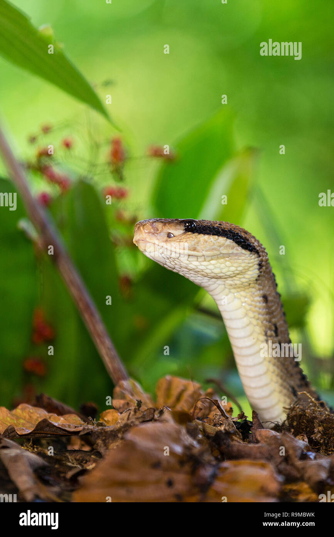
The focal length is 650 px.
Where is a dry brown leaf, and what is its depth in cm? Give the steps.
Location: (148, 468)
Opposite edges: (74, 493), (208, 452)
Size in pixels = √((208 − 74)² + (493 − 452)²) = 140 px
Actual size ≈ 4.5 cm
Distance = focal length × actual size ÷ size in pixels = 650 × 4.5 ÷ 140 = 20.9 cm
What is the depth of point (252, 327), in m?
0.303
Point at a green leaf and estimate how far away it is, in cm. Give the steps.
Location: (99, 285)
Opposite edges: (81, 401), (86, 182)
Size in pixels = √((86 − 81)² + (401 − 182)²) = 219 px
Actual size ≈ 13.0 cm
Distance = focal length × actual size ÷ size in pixels = 650 × 13.0 ÷ 219 = 38.6 cm
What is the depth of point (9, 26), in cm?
27.4
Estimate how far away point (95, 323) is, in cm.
33.4
